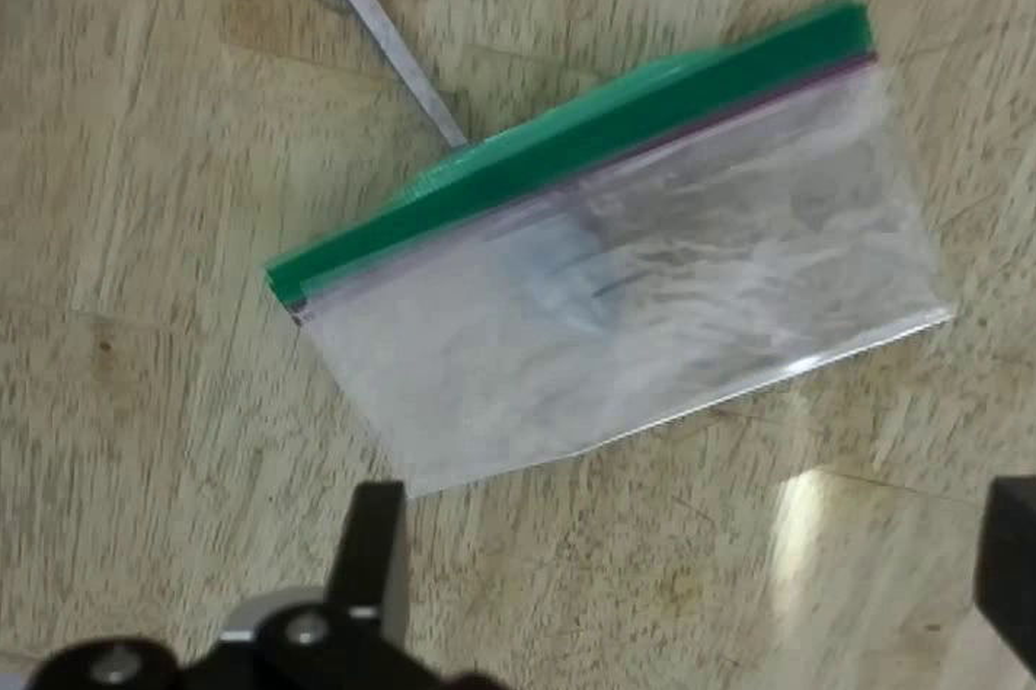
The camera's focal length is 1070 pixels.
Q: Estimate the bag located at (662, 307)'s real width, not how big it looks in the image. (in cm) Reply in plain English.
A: I'd put it at 9.5 centimeters.
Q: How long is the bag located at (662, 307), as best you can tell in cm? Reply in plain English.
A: Somewhere around 16.6 centimeters.
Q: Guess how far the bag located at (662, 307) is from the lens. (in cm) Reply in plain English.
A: I'd say 29.8 centimeters.
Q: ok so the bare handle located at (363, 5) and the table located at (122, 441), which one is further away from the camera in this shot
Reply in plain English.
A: Farther: the table
